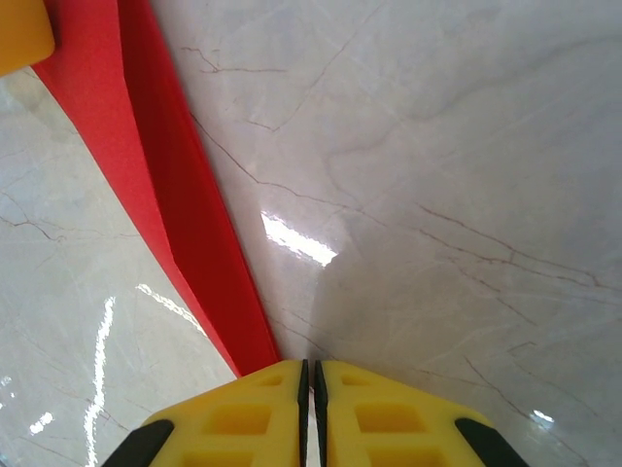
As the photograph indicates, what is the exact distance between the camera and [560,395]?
7.0cm

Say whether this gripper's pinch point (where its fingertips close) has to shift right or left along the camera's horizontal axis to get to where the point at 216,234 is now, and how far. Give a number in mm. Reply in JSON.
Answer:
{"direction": "left", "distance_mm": 23}

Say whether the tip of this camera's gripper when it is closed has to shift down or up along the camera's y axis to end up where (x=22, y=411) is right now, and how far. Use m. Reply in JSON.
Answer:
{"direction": "down", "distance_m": 0.047}

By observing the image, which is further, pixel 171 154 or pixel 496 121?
pixel 171 154

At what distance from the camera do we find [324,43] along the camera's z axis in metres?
0.071

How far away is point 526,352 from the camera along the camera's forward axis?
2.78 inches

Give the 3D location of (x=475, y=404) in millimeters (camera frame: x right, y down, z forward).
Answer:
(35, 35, 78)

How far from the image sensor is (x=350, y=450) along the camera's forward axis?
5.5 cm

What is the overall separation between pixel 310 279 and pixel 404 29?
5.3 centimetres

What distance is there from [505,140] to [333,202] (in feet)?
0.109

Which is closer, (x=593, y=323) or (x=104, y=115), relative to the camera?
(x=593, y=323)

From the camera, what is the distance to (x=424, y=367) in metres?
0.081

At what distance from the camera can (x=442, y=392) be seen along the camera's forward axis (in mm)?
80

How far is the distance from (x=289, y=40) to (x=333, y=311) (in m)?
0.058

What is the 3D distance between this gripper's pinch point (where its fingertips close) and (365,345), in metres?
0.017

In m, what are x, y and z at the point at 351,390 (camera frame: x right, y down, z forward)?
(0.009, 0.030, 0.072)

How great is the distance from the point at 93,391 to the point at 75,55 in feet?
0.386

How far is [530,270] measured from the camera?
0.067m

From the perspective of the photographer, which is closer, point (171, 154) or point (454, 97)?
point (454, 97)

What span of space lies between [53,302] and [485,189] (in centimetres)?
14.7

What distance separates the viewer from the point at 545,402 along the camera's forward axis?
0.072 metres

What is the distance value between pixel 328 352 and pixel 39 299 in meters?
0.118

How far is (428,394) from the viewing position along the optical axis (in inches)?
2.77

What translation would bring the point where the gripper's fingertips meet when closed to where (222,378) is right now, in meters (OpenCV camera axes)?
(-0.026, 0.006, 0.017)

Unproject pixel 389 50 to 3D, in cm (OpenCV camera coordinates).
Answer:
(1.5, -3.2, 6.7)
